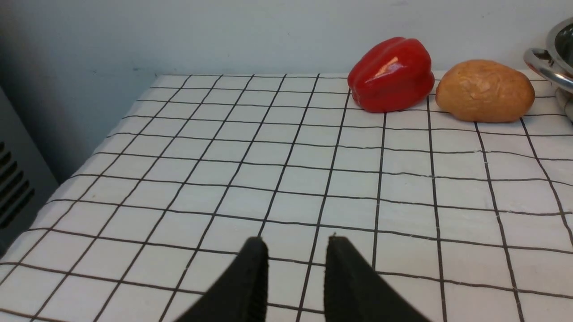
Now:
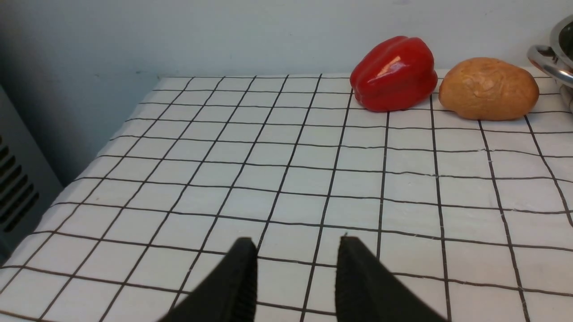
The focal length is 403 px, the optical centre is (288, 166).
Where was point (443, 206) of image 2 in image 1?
[439, 207]
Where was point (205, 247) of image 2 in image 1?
[201, 246]
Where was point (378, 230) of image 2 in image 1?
[374, 231]
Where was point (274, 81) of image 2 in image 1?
[272, 80]
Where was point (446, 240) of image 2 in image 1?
[441, 241]
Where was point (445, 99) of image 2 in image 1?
[441, 100]
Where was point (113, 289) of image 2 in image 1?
[109, 286]
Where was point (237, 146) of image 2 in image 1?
[234, 144]
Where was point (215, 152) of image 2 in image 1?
[213, 150]
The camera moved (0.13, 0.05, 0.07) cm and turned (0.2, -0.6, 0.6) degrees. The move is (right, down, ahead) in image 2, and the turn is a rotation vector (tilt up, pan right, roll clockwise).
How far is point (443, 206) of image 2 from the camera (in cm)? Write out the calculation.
Same point in image 1: (439, 207)
Lens distortion: small
Corrected for the turn = (439, 207) rotated by (-0.2, 0.6, -0.6) degrees = (444, 207)
Parallax in x = 444 - 443 = 1 px, too small to triangulate
Depth by eye: about 33.1 cm
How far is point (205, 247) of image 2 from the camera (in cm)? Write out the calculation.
Same point in image 1: (201, 246)
Lens distortion: small
Corrected for the turn = (201, 246) rotated by (-0.2, 0.6, -0.6) degrees = (206, 248)
Parallax in x = 206 - 205 = 1 px, too small to triangulate
Depth by eye: about 32.2 cm
